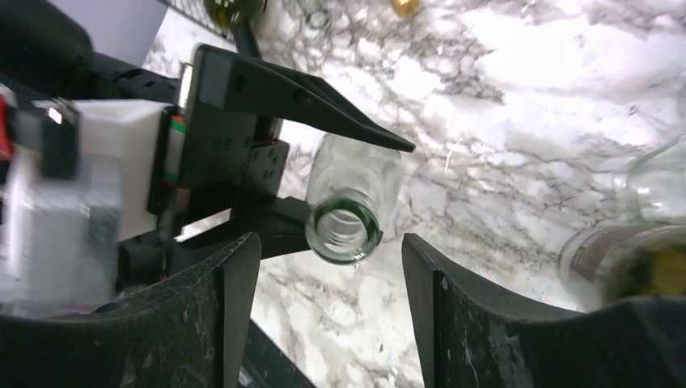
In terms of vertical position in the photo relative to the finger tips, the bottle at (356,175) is further up.
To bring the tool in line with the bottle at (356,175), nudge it right.
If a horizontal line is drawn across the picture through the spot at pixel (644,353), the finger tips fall above it.
